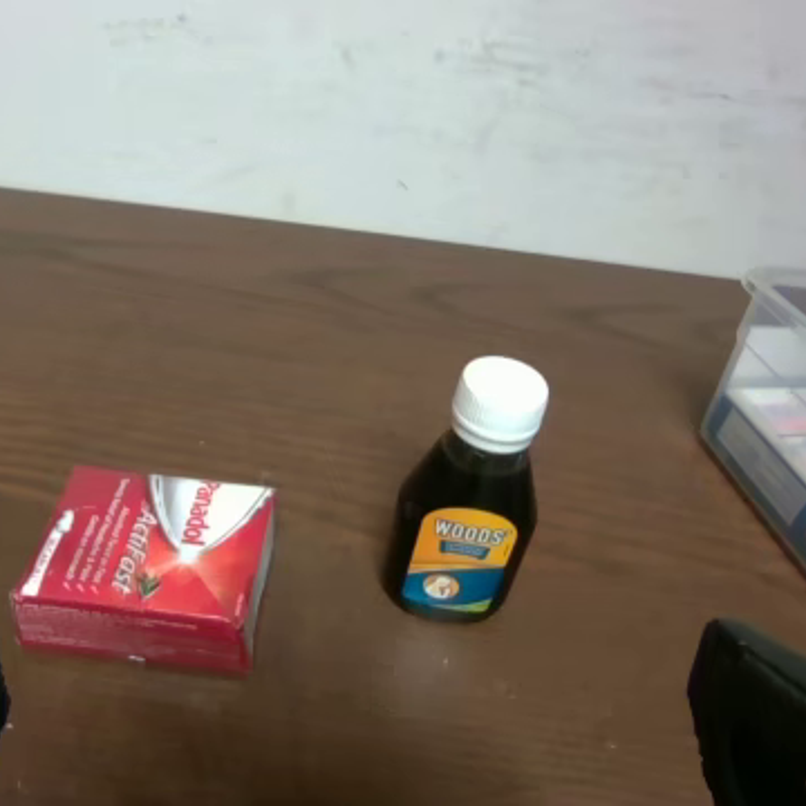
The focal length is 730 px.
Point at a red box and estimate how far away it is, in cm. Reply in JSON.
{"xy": [142, 583], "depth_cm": 26.1}
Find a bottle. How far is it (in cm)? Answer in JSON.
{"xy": [466, 513], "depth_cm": 26.2}
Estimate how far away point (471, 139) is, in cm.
55.6
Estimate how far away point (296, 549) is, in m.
0.324
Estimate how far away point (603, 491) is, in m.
0.376
